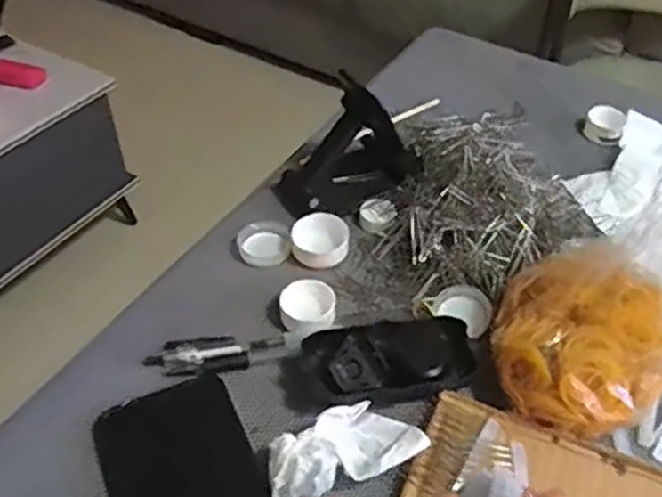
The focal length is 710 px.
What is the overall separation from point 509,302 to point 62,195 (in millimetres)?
1051

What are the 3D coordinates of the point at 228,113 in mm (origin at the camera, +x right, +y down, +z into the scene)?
(-308, -408, 2183)

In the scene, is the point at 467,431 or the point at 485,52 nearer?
the point at 467,431

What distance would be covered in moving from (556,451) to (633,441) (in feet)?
0.189

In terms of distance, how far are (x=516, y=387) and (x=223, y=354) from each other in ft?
0.630

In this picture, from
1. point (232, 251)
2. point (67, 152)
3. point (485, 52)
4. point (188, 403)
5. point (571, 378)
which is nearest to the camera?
point (571, 378)

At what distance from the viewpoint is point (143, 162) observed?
1.952 metres

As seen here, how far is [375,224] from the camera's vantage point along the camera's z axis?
0.567 meters

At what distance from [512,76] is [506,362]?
1.681 ft

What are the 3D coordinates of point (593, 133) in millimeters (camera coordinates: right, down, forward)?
(256, -112, 673)

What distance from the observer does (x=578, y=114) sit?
68.7cm

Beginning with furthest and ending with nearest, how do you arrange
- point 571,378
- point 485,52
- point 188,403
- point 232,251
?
point 485,52, point 232,251, point 188,403, point 571,378

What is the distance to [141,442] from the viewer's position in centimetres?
44.2

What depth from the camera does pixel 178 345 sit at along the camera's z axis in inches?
18.77

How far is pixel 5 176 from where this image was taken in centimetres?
124.5

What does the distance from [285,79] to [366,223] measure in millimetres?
1708

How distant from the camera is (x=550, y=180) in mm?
545

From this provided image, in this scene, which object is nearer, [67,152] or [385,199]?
[385,199]

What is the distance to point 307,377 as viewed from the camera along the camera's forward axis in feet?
1.516

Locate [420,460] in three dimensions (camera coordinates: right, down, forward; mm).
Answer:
(53, 124, 408)

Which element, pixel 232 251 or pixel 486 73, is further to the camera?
pixel 486 73

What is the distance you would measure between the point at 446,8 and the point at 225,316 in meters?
1.867

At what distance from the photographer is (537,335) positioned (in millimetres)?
437
